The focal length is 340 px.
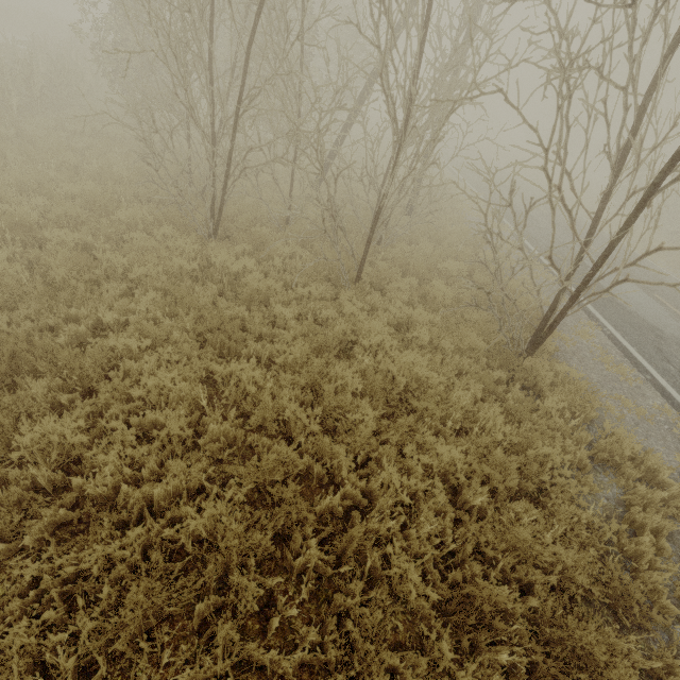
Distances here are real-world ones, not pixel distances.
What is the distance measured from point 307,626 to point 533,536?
2.93 meters

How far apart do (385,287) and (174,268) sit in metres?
4.57

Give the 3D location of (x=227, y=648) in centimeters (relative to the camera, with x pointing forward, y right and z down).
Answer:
(290, -96, 263)

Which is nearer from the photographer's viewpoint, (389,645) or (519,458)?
(389,645)

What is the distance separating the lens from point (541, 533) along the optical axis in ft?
13.7

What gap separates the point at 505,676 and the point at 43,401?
5735 mm

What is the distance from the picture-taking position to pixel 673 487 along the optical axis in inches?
195

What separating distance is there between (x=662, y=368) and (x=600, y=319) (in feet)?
6.35

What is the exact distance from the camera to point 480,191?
19.3 m

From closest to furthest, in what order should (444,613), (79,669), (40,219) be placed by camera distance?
(79,669) → (444,613) → (40,219)

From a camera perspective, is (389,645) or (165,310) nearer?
(389,645)

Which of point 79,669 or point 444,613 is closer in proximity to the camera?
point 79,669

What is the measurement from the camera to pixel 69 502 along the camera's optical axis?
3455 mm

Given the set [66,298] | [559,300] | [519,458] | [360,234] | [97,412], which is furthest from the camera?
[360,234]

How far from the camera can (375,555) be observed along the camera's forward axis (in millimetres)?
3500

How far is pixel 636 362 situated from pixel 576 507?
18.5 ft

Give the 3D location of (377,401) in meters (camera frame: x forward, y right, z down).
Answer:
(5.46, 0.61, 0.98)

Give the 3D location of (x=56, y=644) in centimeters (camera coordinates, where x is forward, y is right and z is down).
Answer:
(261, -218, 234)

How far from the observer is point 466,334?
270 inches

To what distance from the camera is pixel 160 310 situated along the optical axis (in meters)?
5.73

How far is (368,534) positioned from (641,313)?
11340 millimetres

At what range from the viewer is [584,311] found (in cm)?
984

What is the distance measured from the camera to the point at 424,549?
147 inches
